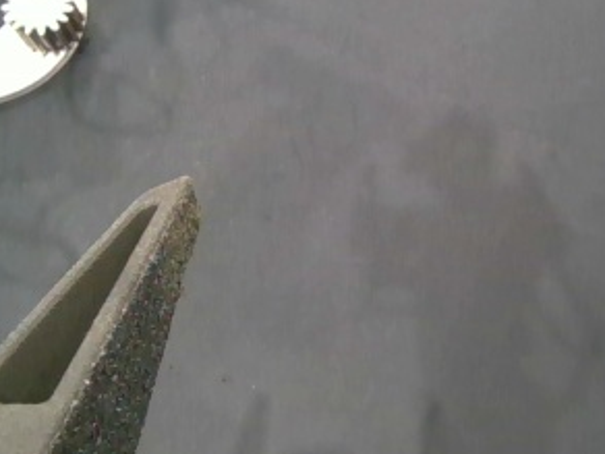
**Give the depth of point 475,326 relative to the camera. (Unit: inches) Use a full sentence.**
Measured from the camera, point 475,326 is 16.5 inches away.

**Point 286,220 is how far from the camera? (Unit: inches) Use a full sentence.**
The depth of point 286,220 is 17.3 inches.

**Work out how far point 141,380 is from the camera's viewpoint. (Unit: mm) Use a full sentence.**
From the viewpoint of this photo, point 141,380 is 101 millimeters away.

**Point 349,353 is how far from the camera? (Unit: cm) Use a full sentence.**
Measured from the camera, point 349,353 is 41.7 centimeters away.

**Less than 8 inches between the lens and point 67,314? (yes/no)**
Yes.

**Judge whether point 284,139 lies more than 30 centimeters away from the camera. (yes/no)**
Yes.

